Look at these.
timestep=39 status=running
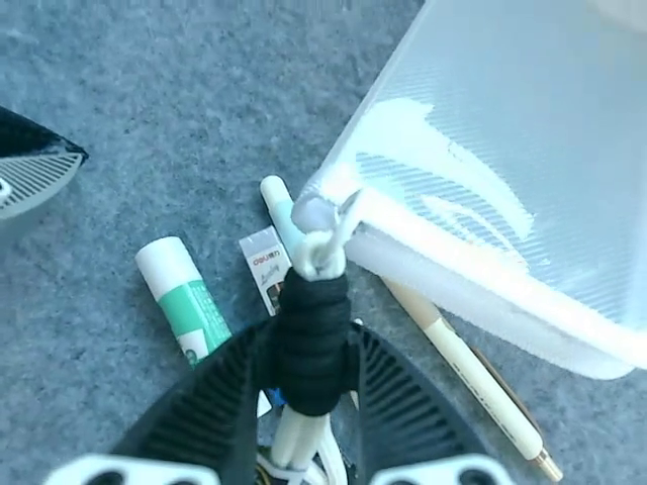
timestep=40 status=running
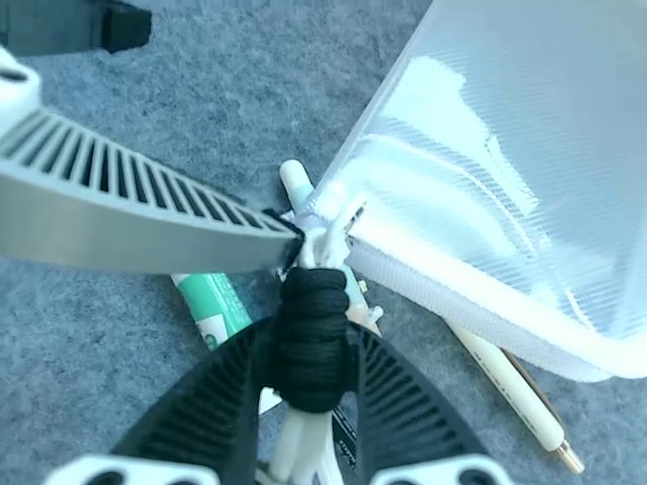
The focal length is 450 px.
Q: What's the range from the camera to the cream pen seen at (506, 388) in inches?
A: Around 7.0 in
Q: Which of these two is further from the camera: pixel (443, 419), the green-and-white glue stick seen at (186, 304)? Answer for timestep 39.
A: The green-and-white glue stick seen at (186, 304)
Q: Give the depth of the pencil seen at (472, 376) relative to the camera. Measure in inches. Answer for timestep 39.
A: Around 7.2 in
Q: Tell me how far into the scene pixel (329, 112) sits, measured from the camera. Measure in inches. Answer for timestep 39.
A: Around 8.6 in
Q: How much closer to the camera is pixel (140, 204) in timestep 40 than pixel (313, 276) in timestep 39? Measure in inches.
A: 1.0 in
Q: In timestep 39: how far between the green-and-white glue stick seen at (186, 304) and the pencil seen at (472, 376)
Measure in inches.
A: Around 4.6 in
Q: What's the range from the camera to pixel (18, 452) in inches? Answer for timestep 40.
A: Around 6.8 in
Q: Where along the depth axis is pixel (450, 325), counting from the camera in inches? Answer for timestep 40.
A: Around 7.3 in
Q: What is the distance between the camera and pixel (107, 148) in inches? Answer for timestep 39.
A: Around 8.2 in
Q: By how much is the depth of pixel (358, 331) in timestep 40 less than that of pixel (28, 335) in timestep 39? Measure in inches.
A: 2.7 in
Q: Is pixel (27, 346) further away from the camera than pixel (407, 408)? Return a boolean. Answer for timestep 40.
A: True
